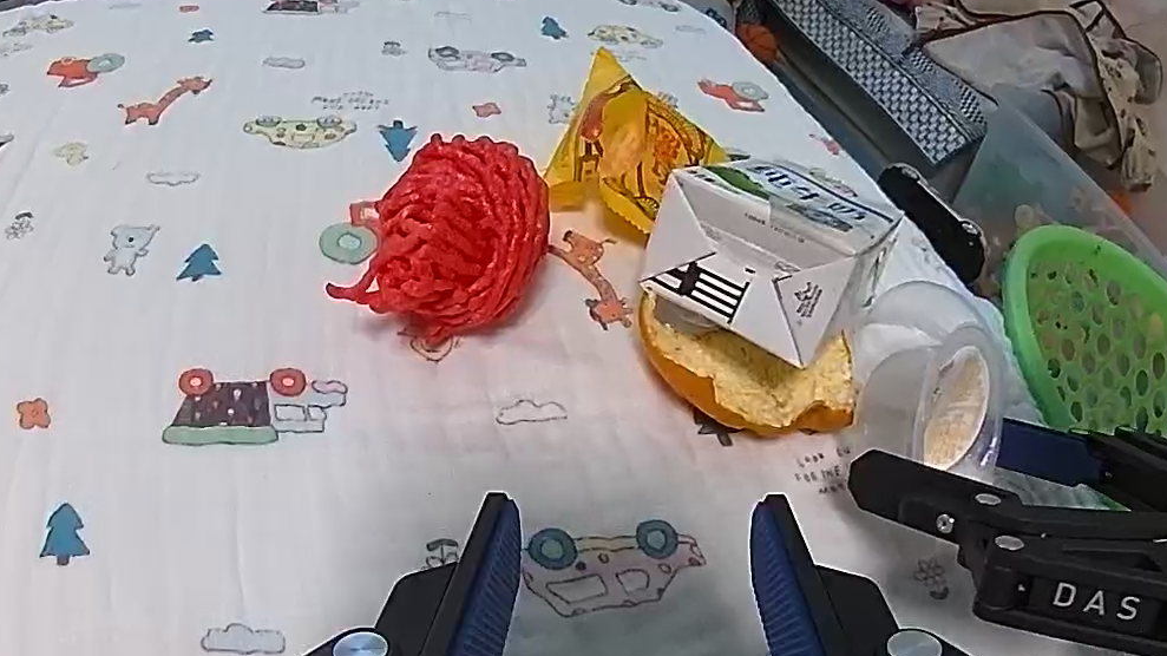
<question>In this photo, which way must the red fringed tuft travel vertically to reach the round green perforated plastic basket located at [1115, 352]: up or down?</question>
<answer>down</answer>
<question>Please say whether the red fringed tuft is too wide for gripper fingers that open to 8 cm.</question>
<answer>nope</answer>
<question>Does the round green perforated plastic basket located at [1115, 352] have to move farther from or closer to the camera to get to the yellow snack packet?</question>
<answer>closer</answer>
